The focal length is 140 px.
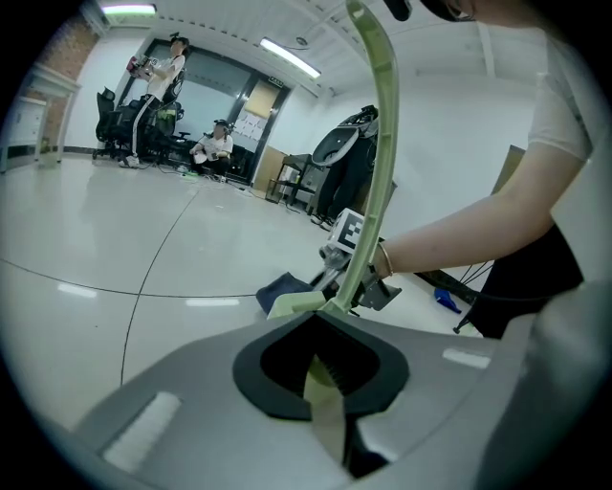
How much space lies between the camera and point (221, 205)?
730mm

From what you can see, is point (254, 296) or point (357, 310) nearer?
point (254, 296)

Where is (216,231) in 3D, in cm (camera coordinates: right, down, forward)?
(-31.0, -3.9, 42.7)

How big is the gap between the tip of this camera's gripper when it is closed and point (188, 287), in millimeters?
230

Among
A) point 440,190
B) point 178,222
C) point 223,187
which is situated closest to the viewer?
point 178,222

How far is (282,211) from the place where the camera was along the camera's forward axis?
4.562 ft

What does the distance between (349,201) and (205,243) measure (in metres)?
1.194

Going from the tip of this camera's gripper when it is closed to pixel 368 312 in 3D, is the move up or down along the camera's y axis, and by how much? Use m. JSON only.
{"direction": "down", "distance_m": 0.123}

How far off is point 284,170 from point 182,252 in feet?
9.789

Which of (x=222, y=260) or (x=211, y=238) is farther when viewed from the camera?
(x=211, y=238)

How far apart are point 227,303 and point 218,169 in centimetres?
249.8

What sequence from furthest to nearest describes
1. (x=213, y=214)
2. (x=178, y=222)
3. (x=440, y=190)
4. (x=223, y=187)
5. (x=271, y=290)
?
1. (x=223, y=187)
2. (x=440, y=190)
3. (x=213, y=214)
4. (x=178, y=222)
5. (x=271, y=290)

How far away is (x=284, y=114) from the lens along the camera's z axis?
243.9 centimetres

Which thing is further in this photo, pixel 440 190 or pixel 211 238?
pixel 440 190

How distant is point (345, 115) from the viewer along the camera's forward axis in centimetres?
209.5

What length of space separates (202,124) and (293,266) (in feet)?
11.643

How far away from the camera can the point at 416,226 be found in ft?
4.099

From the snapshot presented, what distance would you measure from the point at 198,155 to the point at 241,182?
4.220 feet

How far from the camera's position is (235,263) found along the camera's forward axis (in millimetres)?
317

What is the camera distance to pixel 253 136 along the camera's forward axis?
259.9cm

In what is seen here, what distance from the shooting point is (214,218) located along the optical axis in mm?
516

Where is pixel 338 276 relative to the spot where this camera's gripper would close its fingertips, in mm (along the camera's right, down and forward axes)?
(33, -6, 92)

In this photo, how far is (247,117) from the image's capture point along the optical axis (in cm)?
233.3

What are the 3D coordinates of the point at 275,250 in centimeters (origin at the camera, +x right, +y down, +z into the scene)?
(-11.6, 2.5, 47.6)

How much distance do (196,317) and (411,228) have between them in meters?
1.652

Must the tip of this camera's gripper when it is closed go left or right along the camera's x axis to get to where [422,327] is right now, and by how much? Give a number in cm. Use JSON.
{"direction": "right", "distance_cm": 32.6}

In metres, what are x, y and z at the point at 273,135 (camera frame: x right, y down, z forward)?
(-0.780, -2.240, 2.550)
